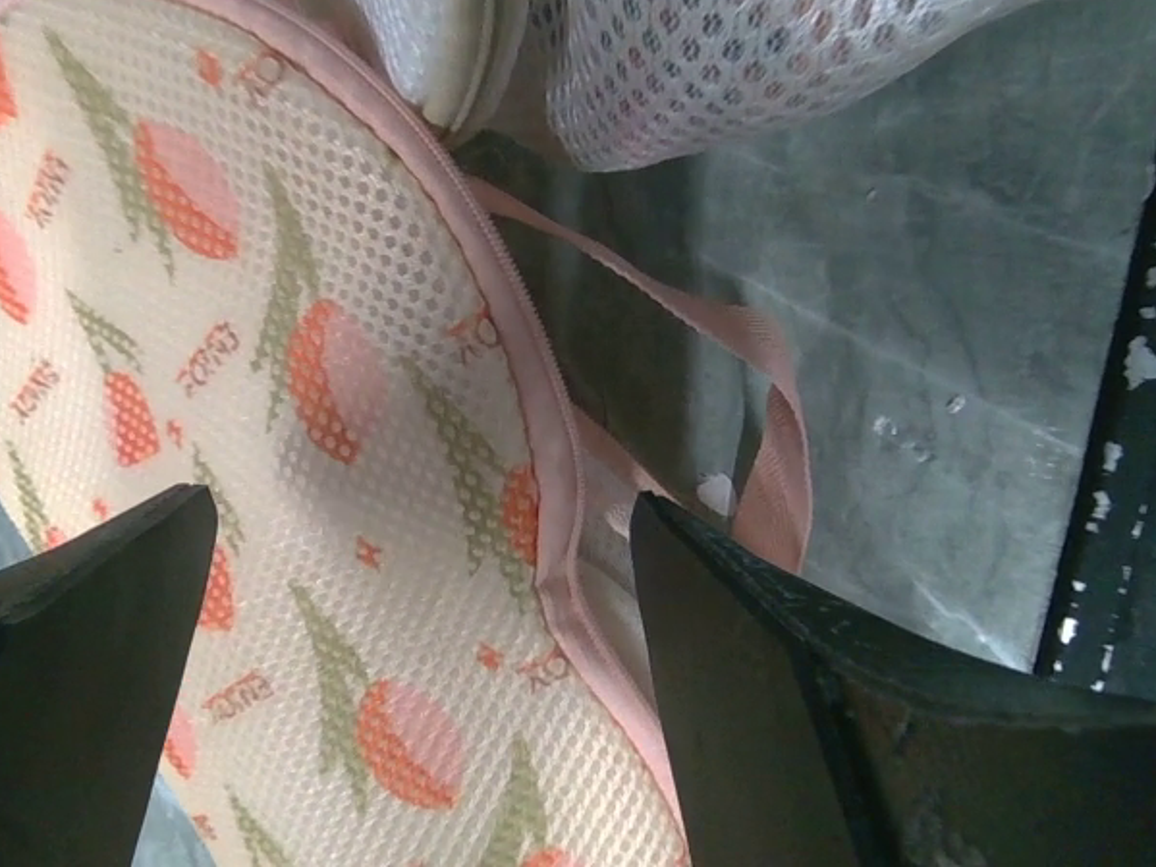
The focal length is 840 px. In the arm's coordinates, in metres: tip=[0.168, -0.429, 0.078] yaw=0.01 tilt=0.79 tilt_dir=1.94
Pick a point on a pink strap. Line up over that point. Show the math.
Pink strap: at (772, 514)
Spot straight below the gripper: (427, 501)
Gap right in the picture ~ 0.062 m
Gap up in the picture ~ -0.013 m
Picture right, in the arm's axes = (cos(yaw), sin(yaw)) = (cos(0.01), sin(0.01)) = (1.000, 0.010)
Picture up, in the arm's axes = (-sin(yaw), cos(yaw)) = (-0.010, 1.000)
Move = gap right * picture right + gap up * picture up = 0.062 * (1.000, 0.010) + (-0.013) * (-0.010, 1.000) = (0.062, -0.012) m
Goal = tip + move = (0.168, -0.429) + (0.062, -0.012) = (0.230, -0.441) m
Distance to move = sqrt(0.062**2 + (-0.012)**2) = 0.063 m
Lined up before the move (within 0.02 m)? 0.063 >= 0.02, so no
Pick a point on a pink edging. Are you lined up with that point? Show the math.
Pink edging: at (556, 557)
Spot straight below the gripper: (427, 501)
Gap right in the picture ~ 0.024 m
Gap up in the picture ~ -0.008 m
Picture right, in the arm's axes = (cos(yaw), sin(yaw)) = (cos(0.01), sin(0.01)) = (1.000, 0.010)
Picture up, in the arm's axes = (-sin(yaw), cos(yaw)) = (-0.010, 1.000)
Move = gap right * picture right + gap up * picture up = 0.024 * (1.000, 0.010) + (-0.008) * (-0.010, 1.000) = (0.024, -0.008) m
Goal = tip + move = (0.168, -0.429) + (0.024, -0.008) = (0.192, -0.437) m
Distance to move = sqrt(0.024**2 + (-0.008)**2) = 0.025 m
Lined up (within 0.02 m)? 0.025 >= 0.02, so no
